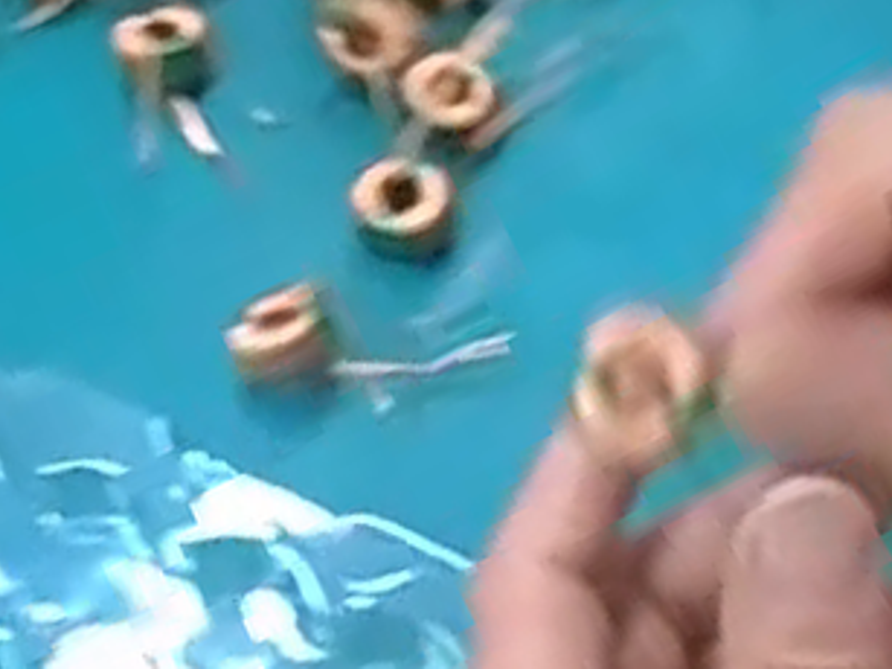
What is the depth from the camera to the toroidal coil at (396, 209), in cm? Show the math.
Edge pixels: (349, 209), (458, 209)
Actual size across the line of sight: about 2.3 cm
Size in pixels = 458 - 349 = 109 px
Focal length: about 1960 px
Distance from the camera = focal length * actual size / size in pixels = 1960 * 2.3 / 109 = 41.4 cm
